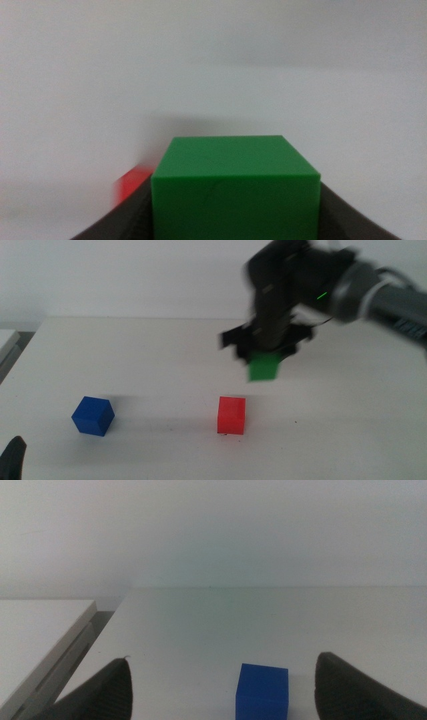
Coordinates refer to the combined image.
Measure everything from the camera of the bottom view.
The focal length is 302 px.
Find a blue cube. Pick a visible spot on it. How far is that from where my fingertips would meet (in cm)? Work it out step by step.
Where the fingertips would meet: at (223, 678), depth ≈ 11.9 cm
Blue cube: at (263, 690), depth ≈ 29.5 cm
Forward = object depth - fingertip depth = 29.5 - 11.9 = 17.6 cm
Right of the fingertips ≈ 4.5 cm
Down from the fingertips ≈ 5.7 cm
Straight-line distance = √(forward² + right² + down²) = √(17.6² + 4.5² + 5.7²) = 19.0 cm
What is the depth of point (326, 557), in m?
0.601
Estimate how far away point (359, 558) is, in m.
0.599
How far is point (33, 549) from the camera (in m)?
0.616
